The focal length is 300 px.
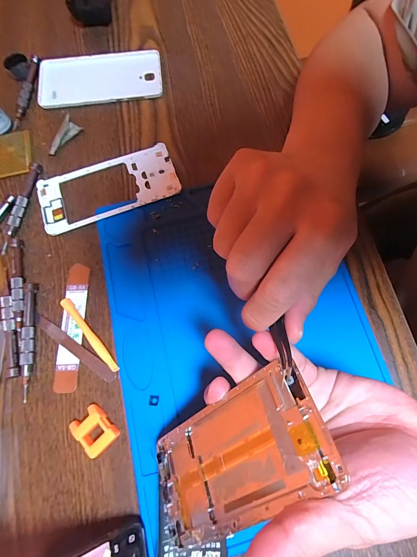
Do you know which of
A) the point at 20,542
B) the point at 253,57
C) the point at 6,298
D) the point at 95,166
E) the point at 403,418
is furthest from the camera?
the point at 253,57

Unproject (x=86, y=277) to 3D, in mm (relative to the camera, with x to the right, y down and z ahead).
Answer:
(-116, 0, 304)

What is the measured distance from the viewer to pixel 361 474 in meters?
0.14

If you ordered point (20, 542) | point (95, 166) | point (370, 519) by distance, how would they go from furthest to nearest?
1. point (95, 166)
2. point (20, 542)
3. point (370, 519)

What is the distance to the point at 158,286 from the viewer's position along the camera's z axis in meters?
0.29

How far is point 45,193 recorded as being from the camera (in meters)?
0.34

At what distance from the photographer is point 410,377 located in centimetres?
24.8

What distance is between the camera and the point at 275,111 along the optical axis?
35.5 cm

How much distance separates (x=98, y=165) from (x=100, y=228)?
77 millimetres

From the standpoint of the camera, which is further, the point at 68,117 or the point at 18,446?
the point at 68,117

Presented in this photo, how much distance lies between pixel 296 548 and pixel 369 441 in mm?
62

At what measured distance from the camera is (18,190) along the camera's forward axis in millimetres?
341

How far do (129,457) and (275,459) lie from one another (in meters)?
0.14

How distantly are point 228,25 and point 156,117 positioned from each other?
6.71 inches

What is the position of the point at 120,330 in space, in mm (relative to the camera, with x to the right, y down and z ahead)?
(-78, 49, 283)

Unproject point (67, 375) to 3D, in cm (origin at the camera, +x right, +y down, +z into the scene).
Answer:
(-12.3, 8.7, 27.7)

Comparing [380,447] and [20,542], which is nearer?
[380,447]

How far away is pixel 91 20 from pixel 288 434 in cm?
52.0

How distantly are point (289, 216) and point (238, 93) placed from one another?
0.29 metres

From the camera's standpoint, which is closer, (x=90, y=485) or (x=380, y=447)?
(x=380, y=447)

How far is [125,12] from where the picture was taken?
1.382 ft

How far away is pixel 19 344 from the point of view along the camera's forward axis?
28.2 centimetres

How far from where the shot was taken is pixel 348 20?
0.29 meters
